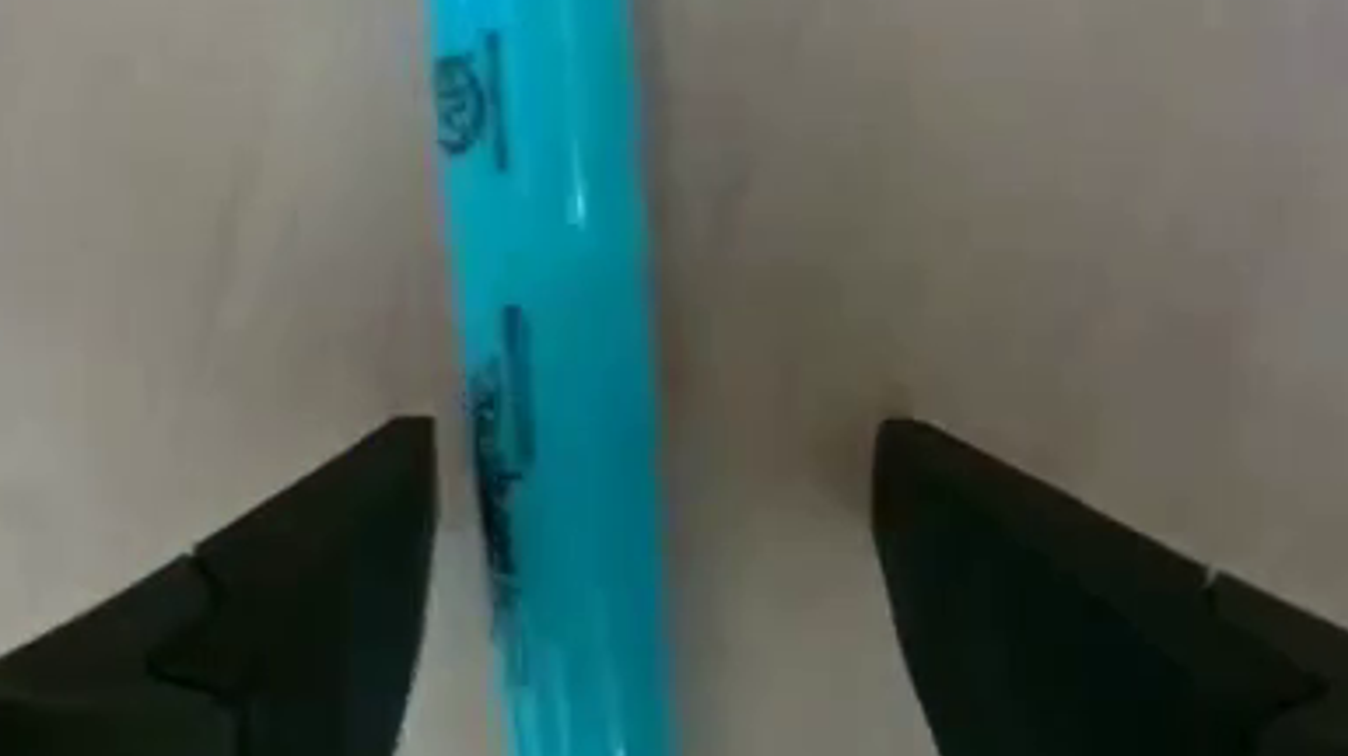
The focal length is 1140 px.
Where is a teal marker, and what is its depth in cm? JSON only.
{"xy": [540, 302], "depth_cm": 9.7}
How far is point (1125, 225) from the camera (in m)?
0.104
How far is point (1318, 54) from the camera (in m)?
0.099
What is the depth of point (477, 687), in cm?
12.1
